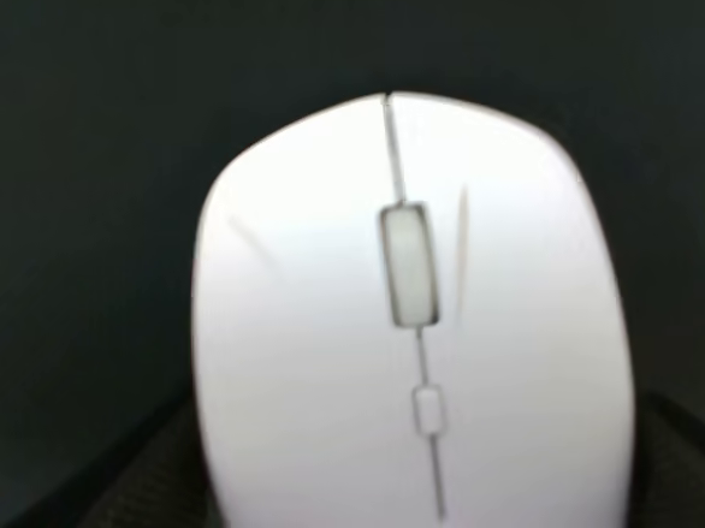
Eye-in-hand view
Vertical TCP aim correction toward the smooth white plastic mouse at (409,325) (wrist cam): up
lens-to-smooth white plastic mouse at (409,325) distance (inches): 4
